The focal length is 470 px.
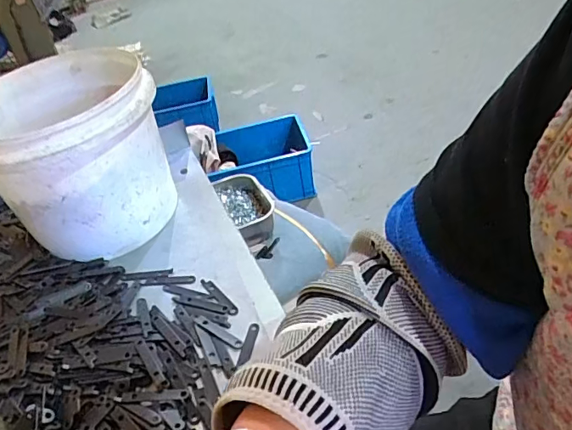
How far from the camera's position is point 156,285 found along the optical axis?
439 millimetres

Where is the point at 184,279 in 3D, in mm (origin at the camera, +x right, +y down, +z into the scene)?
(-96, 61, 440)

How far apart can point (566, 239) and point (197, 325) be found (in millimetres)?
279

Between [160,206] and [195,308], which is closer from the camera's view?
[195,308]

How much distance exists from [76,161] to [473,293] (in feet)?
1.065

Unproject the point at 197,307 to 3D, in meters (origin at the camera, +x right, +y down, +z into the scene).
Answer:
(-0.078, 0.081, 0.408)

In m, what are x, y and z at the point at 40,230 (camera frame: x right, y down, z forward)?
(-0.242, 0.015, 0.452)

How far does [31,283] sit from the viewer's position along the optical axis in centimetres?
43.6

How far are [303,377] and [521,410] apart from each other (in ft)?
0.494

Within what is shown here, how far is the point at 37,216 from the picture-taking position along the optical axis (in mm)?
434

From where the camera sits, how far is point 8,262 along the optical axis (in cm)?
46.2

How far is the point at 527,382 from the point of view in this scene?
0.288 meters

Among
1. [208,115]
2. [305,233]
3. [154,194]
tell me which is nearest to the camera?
[154,194]

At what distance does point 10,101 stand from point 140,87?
0.178 metres

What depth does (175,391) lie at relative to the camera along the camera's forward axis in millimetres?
339

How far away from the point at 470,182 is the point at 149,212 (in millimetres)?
317

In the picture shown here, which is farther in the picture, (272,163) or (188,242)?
(272,163)

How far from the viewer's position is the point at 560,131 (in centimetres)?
20.8

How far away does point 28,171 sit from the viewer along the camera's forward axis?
0.389 m

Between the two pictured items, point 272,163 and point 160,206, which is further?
point 272,163

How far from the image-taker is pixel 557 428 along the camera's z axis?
254 mm

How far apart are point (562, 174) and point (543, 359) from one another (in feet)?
0.339

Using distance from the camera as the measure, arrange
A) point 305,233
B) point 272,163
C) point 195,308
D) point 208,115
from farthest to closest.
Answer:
point 208,115
point 272,163
point 305,233
point 195,308
